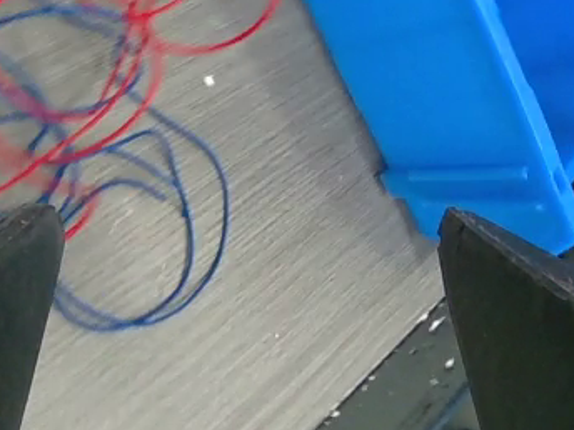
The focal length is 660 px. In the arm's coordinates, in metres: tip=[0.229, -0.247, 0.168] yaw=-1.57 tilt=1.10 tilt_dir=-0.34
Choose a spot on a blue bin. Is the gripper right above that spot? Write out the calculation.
Blue bin: at (498, 62)
Spot straight below the gripper: (52, 221)
Gap right in the image ~ 0.153 m
Gap up in the image ~ 0.066 m
Image right, in the arm's axes = (cos(yaw), sin(yaw)) = (cos(-1.57), sin(-1.57)) = (0.001, -1.000)
Image up, in the arm's axes = (-sin(yaw), cos(yaw)) = (1.000, 0.001)
Move = gap right * image right + gap up * image up = 0.153 * (0.001, -1.000) + 0.066 * (1.000, 0.001) = (0.066, -0.153) m
Target = tip + move = (0.229, -0.247) + (0.066, -0.153) = (0.295, -0.400) m
Distance to move = sqrt(0.066**2 + (-0.153)**2) = 0.167 m
Lined up (within 0.02 m)? 0.167 >= 0.02, so no
